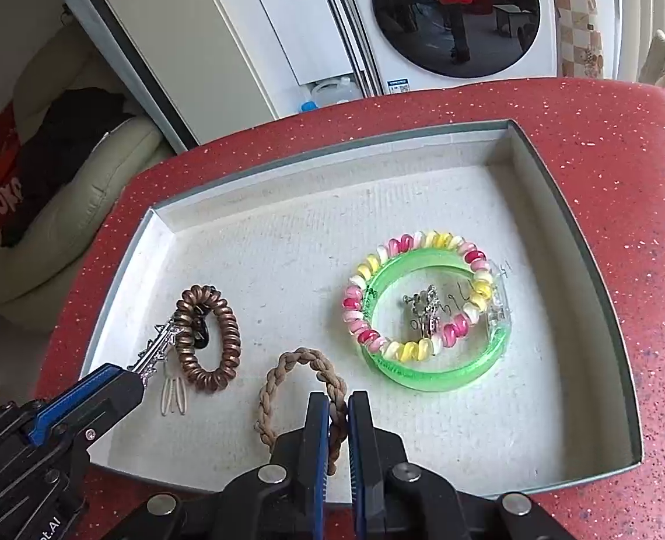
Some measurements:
Prompt: Work out how far the spot at (65, 192) is from the camera's viewpoint.
Response: 0.793 meters

Prompt: Does the spot at (574, 329) lie beyond 0.3 meters of the camera?
Response: No

Prompt: By how much does the camera's distance to the spot at (194, 371) exceed its distance to the spot at (504, 328)?
Response: 0.046 meters

Prompt: How far does the spot at (566, 91) lie from the point of view of this shot?
Response: 0.268 meters

